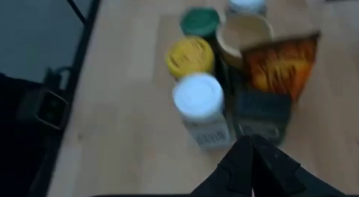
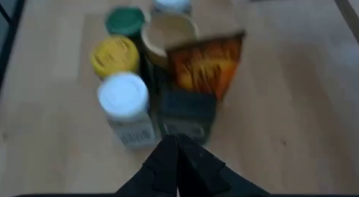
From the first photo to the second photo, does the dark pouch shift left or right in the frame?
Left.
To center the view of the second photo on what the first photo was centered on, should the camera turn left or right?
Left.
